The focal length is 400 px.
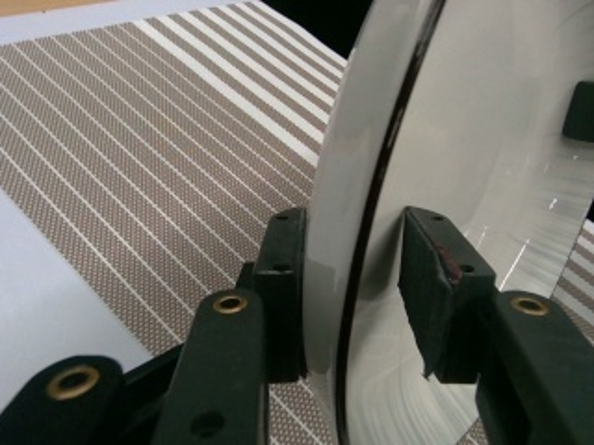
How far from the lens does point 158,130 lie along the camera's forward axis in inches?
10.21

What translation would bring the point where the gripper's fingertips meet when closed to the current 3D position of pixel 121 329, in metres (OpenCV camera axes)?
(-0.092, 0.039, 0.066)

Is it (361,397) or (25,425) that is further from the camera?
(361,397)

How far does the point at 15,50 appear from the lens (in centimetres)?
27.6

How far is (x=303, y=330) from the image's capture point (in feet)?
0.261

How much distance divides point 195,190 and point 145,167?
0.032m

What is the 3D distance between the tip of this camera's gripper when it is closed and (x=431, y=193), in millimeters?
33

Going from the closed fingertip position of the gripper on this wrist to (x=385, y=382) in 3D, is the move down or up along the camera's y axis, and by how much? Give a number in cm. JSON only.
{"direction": "down", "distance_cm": 3.6}

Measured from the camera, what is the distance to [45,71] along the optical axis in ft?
0.884

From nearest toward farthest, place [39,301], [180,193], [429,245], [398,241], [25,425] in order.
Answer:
[25,425]
[429,245]
[398,241]
[39,301]
[180,193]

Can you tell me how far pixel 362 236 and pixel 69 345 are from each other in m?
0.157

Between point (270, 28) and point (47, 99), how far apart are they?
0.688ft

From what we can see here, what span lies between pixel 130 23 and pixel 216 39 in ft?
0.220

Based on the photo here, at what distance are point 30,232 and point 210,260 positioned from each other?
0.280 ft

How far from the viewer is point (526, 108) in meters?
0.155

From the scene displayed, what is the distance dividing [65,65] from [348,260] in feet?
0.952

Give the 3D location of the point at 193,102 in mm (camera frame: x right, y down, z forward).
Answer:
(-71, -84, 285)

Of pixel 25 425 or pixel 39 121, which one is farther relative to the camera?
pixel 39 121

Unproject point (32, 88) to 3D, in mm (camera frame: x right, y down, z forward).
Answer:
(-164, -84, 257)

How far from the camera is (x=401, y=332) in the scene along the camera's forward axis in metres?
0.120

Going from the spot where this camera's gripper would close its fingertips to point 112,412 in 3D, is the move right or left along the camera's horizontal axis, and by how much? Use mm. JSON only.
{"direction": "left", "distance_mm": 40}

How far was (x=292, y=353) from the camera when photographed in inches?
3.04

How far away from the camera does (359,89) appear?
0.206 ft

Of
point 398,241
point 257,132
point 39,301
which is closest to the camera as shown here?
point 398,241

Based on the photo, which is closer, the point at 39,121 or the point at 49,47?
the point at 39,121

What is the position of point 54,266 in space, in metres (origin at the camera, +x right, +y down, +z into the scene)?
(-0.112, 0.020, 0.190)

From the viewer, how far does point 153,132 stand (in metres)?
0.257
